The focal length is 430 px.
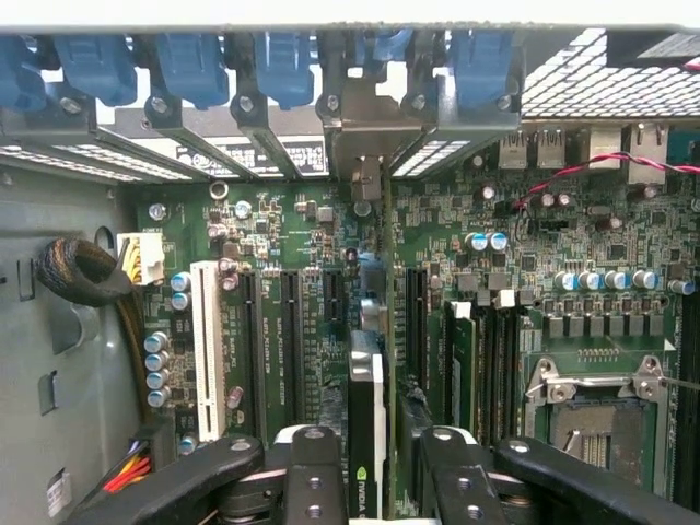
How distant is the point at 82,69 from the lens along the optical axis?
0.088 meters

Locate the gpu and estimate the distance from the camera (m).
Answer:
[366,439], 0.145 m

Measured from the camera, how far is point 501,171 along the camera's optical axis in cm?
20.7

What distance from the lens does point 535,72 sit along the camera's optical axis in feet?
0.400

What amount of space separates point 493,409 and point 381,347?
3.75 inches

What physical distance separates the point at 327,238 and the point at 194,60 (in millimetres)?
132

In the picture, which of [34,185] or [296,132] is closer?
[34,185]

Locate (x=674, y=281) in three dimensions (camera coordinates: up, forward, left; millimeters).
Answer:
(-7, 218, -166)

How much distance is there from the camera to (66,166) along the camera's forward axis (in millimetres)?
148

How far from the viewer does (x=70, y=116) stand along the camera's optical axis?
10.0 centimetres

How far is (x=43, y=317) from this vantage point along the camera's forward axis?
15.4 centimetres

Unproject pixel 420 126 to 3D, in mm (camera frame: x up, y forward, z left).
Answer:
(34, 103, -17)

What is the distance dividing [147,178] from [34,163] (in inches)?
2.06

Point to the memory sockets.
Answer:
(481, 350)

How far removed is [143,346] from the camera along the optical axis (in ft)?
0.694

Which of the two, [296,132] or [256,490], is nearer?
[256,490]

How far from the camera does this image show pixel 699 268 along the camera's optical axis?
0.716 ft

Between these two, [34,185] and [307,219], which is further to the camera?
[307,219]

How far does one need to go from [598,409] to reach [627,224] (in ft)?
0.316
